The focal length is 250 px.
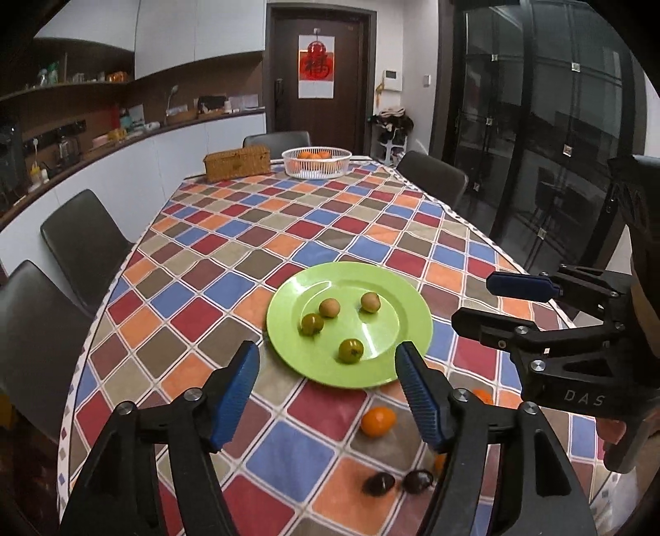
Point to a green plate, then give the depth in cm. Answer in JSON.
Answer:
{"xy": [384, 367], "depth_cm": 27.2}

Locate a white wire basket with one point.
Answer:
(317, 162)

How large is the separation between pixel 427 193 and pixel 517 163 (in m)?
0.91

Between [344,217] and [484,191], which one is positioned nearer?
[344,217]

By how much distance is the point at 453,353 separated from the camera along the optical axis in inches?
11.81

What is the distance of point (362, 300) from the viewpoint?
1.121 ft

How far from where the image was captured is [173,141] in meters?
1.43

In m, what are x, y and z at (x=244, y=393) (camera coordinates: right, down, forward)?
(-0.036, 0.049, 0.098)

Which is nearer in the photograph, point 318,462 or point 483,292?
point 318,462

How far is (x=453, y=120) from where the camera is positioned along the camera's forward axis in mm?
1488

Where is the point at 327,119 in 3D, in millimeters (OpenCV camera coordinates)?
(5, -1539, 2076)

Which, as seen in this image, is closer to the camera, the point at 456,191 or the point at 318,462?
the point at 318,462

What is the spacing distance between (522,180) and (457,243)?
43.51 inches

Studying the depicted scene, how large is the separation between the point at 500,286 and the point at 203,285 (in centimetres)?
41.6

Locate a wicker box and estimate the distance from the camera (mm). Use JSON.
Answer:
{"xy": [236, 164], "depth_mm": 833}

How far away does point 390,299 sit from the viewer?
0.37 metres

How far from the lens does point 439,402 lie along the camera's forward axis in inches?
2.93

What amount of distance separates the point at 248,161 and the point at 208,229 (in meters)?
0.44

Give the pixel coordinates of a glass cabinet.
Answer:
(557, 124)

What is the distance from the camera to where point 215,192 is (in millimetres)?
756

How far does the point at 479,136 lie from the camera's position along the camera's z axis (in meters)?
1.32
